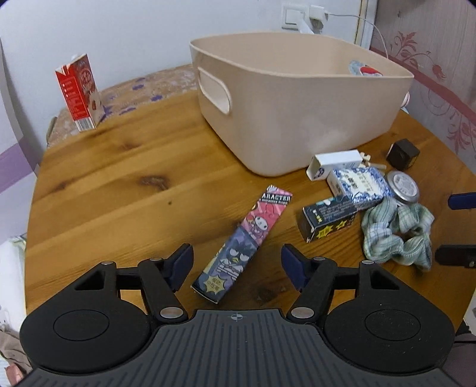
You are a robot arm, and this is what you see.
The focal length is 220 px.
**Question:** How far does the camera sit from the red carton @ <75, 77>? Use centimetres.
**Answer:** 23.4

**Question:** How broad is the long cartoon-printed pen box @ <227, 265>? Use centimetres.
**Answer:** 2.2

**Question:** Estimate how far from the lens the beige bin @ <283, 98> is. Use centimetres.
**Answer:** 15.0

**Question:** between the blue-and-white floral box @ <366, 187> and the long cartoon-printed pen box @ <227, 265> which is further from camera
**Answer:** blue-and-white floral box

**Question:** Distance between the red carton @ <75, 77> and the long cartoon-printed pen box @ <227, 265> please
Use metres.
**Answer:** 0.344

